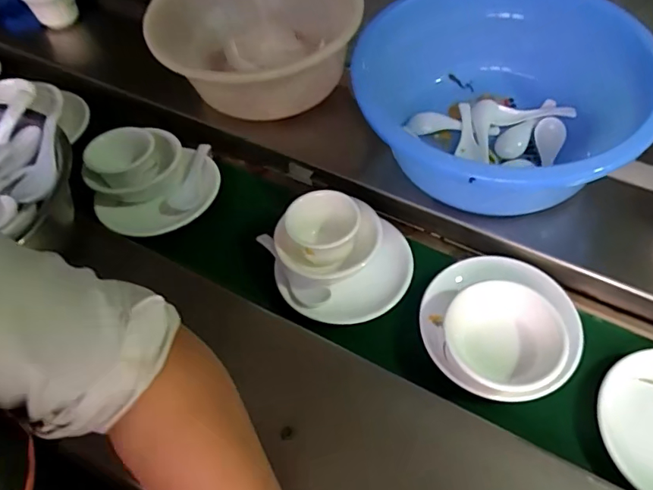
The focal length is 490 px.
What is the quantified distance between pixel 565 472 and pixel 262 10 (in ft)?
2.28

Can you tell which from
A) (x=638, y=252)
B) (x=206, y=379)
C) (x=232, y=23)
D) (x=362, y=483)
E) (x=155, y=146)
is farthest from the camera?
(x=232, y=23)

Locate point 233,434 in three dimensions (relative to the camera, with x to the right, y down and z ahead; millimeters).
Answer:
(-51, 105, 279)

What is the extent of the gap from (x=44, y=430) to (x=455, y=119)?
51.9 centimetres

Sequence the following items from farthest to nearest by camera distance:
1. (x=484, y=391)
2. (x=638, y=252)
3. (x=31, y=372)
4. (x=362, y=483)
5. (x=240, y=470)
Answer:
(x=638, y=252), (x=484, y=391), (x=362, y=483), (x=240, y=470), (x=31, y=372)

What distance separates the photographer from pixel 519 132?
1.940ft

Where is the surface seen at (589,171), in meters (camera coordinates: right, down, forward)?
(0.241, -0.068, 0.427)

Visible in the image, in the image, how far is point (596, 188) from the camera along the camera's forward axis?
538 mm

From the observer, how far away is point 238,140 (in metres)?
0.66

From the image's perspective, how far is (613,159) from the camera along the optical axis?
1.382 ft

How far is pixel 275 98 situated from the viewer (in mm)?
610

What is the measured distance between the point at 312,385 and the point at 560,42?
513 millimetres

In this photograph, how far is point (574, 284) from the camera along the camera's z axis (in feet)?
1.64

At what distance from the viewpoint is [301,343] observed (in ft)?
1.53

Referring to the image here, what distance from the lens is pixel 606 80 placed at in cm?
59.6

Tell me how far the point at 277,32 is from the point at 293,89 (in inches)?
6.64

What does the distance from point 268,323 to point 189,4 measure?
1.602 ft

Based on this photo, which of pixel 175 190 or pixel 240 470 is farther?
pixel 175 190

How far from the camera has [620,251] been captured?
0.55 meters

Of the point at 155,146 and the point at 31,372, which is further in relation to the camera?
the point at 155,146

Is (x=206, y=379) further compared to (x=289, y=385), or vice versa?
(x=289, y=385)

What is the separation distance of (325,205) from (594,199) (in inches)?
12.35

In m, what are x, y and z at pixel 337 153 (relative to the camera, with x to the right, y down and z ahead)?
(0.016, -0.111, 0.605)
